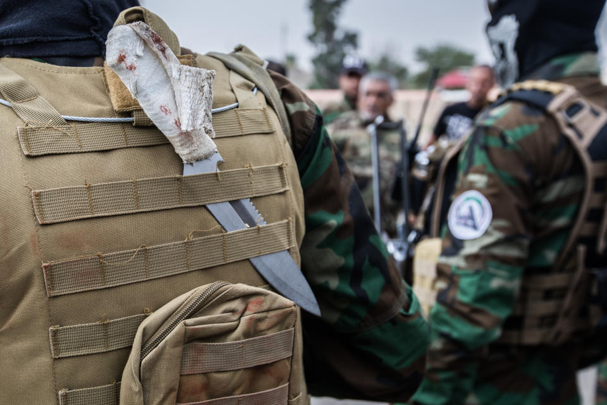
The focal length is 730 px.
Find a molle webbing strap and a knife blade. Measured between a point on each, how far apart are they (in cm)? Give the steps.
Molle webbing strap: pixel (157, 193), depth ≈ 77.7 cm
Knife blade: pixel (263, 262), depth ≈ 83.0 cm
Difference in the image plane ≈ 13.5 cm
Depth difference = 83.0 - 77.7 = 5.3 cm
Distance = √(difference in the image plane² + depth difference²) = √(13.5² + 5.3²) = 14.5 cm
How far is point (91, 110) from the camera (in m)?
0.773
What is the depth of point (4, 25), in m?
0.809
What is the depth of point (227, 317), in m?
0.776
